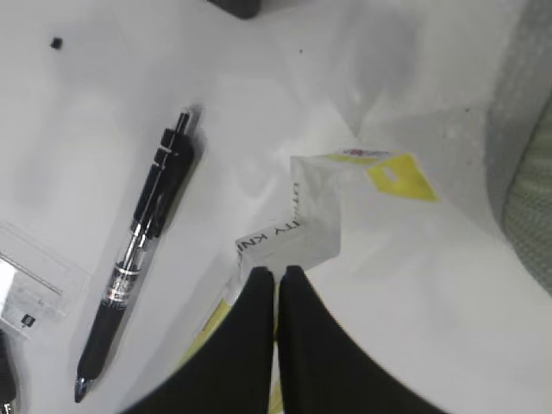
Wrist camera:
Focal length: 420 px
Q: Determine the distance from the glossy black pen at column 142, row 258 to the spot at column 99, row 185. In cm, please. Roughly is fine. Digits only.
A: 4
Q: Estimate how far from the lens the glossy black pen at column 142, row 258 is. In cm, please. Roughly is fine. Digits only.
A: 20
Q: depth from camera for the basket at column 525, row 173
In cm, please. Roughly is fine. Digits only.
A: 20
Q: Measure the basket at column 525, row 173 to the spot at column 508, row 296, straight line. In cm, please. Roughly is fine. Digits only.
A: 7
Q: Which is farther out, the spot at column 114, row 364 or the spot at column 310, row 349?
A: spot at column 114, row 364
